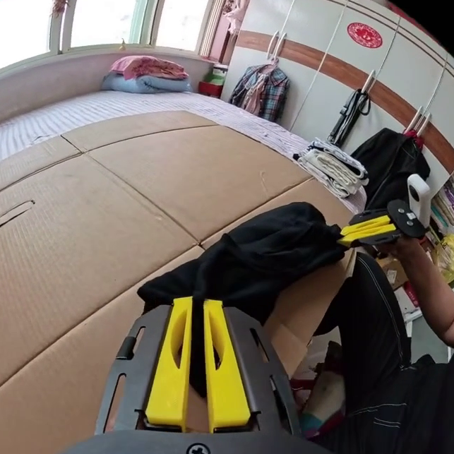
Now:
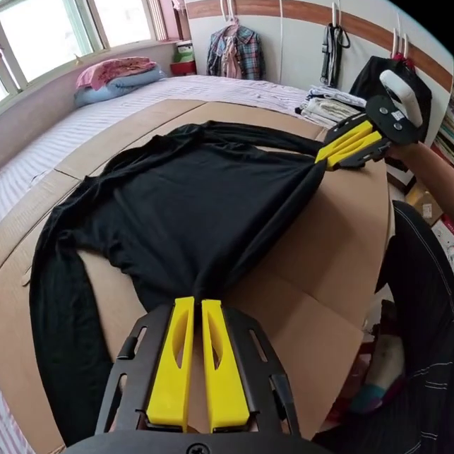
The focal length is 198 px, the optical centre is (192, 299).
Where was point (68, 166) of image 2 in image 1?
[75, 137]
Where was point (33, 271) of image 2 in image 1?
[8, 218]
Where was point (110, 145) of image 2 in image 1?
[120, 131]
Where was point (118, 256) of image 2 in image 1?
moved
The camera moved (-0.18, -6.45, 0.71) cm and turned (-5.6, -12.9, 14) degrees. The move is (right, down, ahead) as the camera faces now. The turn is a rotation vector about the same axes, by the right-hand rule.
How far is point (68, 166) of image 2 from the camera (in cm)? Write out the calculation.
In image 1: (75, 137)
Lens distortion: too large to triangulate
Depth by eye ≈ 64.9 cm
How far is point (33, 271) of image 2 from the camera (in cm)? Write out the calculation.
In image 1: (8, 218)
Lens distortion: too large to triangulate
Depth by eye ≈ 41.2 cm
